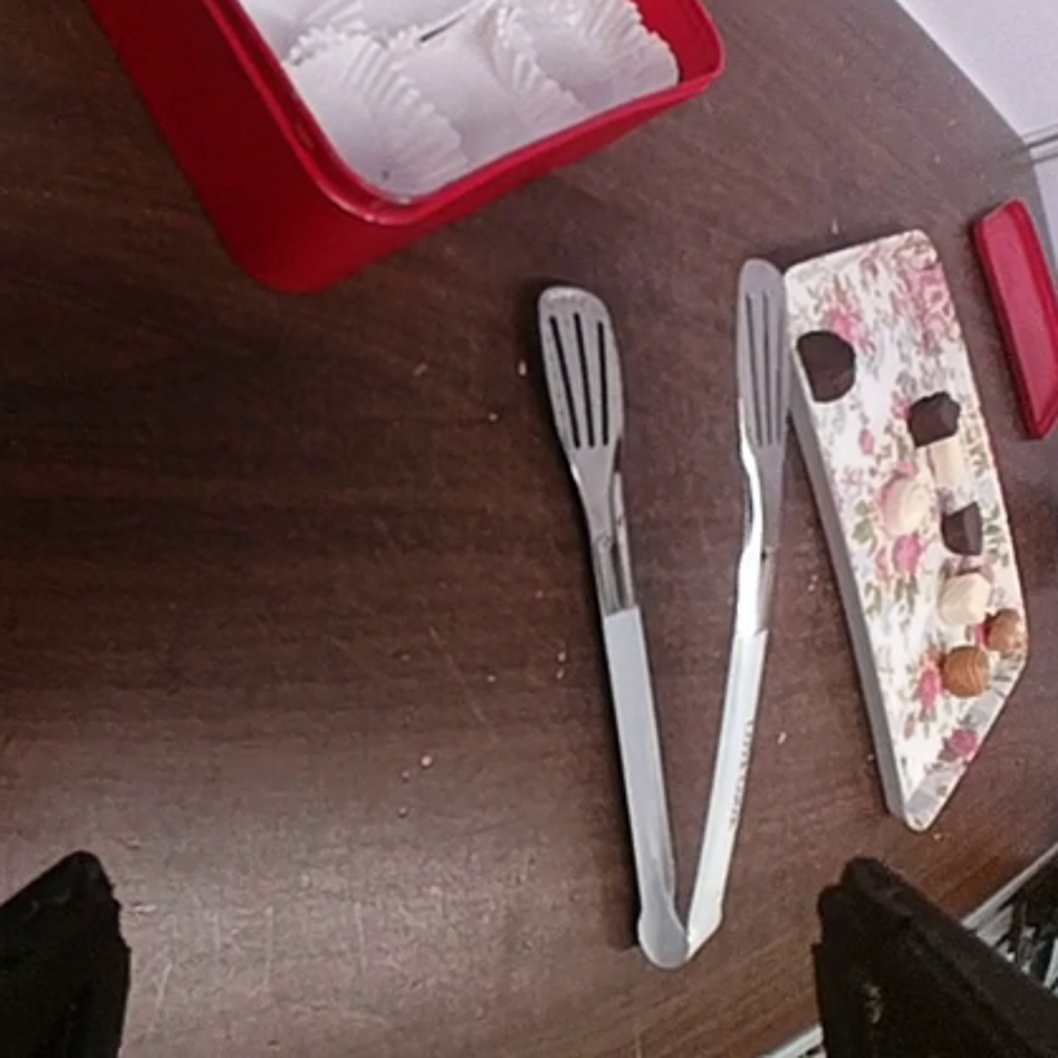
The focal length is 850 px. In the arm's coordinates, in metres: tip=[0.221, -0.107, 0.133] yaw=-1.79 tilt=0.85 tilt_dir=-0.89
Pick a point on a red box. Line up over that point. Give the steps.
Red box: at (299, 218)
Spot straight below the gripper: (179, 775)
Offset right in the picture ~ 0.008 m
Offset up in the picture ~ 0.132 m
Picture right, in the arm's axes = (cos(yaw), sin(yaw)) = (cos(-1.79), sin(-1.79)) = (-0.217, -0.976)
Picture up, in the arm's axes = (-sin(yaw), cos(yaw)) = (0.976, -0.217)
Move = offset right * picture right + offset up * picture up = 0.008 * (-0.217, -0.976) + 0.132 * (0.976, -0.217) = (0.127, -0.036) m
Target = tip + move = (0.221, -0.107) + (0.127, -0.036) = (0.348, -0.143) m
Length of the move = sqrt(0.127**2 + (-0.036)**2) = 0.132 m
Lined up to begin with (within 0.02 m)? 0.132 >= 0.02, so no
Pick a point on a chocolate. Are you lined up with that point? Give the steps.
Chocolate: at (826, 352)
Spot straight below the gripper: (179, 775)
Offset right in the picture ~ 0.265 m
Offset up in the picture ~ 0.162 m
Picture right, in the arm's axes = (cos(yaw), sin(yaw)) = (cos(-1.79), sin(-1.79)) = (-0.217, -0.976)
Picture up, in the arm's axes = (-sin(yaw), cos(yaw)) = (0.976, -0.217)
Move = offset right * picture right + offset up * picture up = 0.265 * (-0.217, -0.976) + 0.162 * (0.976, -0.217) = (0.101, -0.294) m
Target = tip + move = (0.221, -0.107) + (0.101, -0.294) = (0.322, -0.401) m
Length of the move = sqrt(0.101**2 + (-0.294)**2) = 0.311 m
Lined up (within 0.02 m)? 0.311 >= 0.02, so no
